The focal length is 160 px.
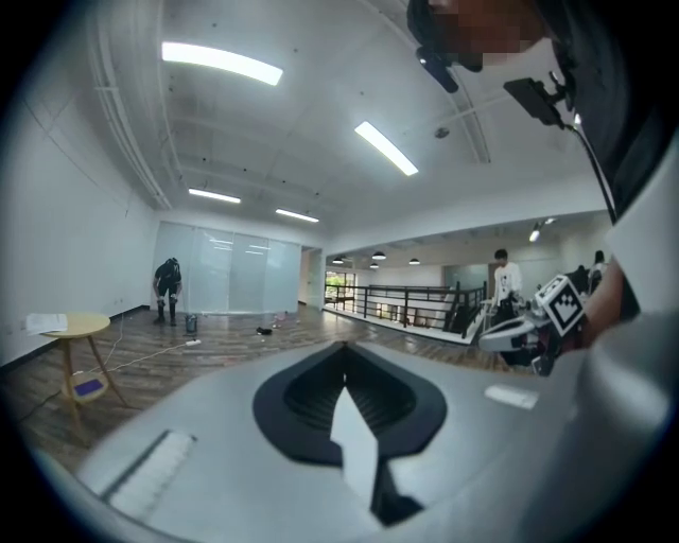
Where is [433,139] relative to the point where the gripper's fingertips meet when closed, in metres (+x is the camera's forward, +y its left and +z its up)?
(1.881, -1.519, 2.159)

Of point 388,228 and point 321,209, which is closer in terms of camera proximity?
point 388,228

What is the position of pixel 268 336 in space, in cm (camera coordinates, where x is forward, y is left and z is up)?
(249.0, 120.2, -116.8)

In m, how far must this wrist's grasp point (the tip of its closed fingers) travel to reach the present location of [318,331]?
3.20

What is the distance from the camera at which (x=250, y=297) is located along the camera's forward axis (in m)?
3.90

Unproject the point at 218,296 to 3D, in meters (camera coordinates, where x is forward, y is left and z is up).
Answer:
(3.384, 2.988, -0.696)

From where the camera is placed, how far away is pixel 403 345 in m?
2.41

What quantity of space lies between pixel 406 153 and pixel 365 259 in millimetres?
3294

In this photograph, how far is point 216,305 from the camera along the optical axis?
334.9 centimetres

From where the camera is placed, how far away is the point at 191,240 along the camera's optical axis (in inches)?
118.72

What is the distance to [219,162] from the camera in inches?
101.49

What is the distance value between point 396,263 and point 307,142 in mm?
4032

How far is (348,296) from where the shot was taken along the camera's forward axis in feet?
16.28

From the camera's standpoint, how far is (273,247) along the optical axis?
14.239ft

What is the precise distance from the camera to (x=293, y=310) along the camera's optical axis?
182.67 inches

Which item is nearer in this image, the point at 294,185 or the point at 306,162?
the point at 306,162

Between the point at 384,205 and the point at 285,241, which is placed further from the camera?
the point at 285,241

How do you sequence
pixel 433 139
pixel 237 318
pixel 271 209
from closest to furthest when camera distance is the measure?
pixel 433 139
pixel 237 318
pixel 271 209

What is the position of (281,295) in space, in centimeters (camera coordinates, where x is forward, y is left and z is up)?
(443.9, 166.6, -78.2)

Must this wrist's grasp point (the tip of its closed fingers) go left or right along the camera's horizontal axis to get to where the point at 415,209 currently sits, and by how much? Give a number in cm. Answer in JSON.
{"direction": "right", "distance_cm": 159.0}

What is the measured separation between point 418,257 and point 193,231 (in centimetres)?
607.5

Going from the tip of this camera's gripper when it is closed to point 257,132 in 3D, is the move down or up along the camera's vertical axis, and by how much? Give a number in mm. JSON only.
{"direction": "up", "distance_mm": 2340}

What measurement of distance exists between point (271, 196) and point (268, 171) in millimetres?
941

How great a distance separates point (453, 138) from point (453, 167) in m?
0.74

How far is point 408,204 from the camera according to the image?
3236 mm

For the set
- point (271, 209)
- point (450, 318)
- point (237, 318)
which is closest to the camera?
point (450, 318)

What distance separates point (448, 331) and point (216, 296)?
526.2cm
